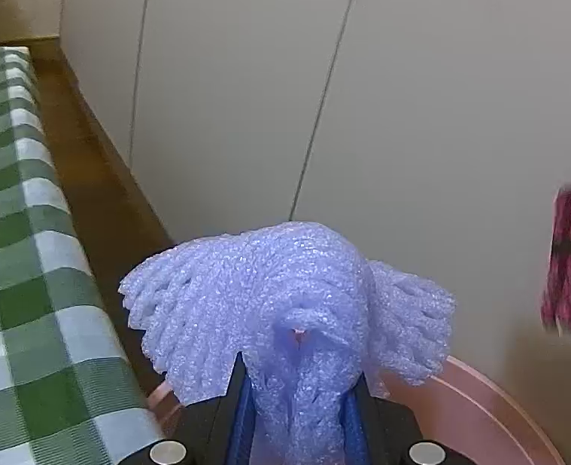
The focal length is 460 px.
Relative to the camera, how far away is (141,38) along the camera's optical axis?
66.1cm

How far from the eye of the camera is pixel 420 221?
0.291m

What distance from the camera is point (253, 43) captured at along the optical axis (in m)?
0.410

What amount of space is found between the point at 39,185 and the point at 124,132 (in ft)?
1.833

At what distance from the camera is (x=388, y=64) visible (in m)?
0.287

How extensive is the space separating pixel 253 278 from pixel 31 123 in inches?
11.73

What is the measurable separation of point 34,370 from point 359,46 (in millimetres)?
280

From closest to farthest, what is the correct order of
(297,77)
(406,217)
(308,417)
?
(308,417), (406,217), (297,77)

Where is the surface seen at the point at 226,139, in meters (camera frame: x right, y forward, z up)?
(-0.062, 0.482, 0.098)

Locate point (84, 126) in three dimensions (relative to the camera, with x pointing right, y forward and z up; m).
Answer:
(-0.480, 1.015, 0.254)

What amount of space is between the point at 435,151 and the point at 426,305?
0.148 meters

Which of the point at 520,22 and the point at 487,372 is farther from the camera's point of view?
the point at 487,372

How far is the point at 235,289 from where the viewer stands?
0.129m

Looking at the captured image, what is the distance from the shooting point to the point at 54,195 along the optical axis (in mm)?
260

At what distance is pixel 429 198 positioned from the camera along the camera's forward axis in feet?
0.925

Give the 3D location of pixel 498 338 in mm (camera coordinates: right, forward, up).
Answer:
(129, 254, -63)

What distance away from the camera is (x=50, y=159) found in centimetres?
29.9

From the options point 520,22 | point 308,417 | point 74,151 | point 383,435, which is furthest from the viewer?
point 74,151

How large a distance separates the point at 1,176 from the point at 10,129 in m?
0.070

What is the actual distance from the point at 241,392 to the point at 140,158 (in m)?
0.693

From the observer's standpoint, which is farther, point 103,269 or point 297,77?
point 103,269

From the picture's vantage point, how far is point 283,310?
0.105 metres

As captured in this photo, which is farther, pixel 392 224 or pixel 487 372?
pixel 392 224
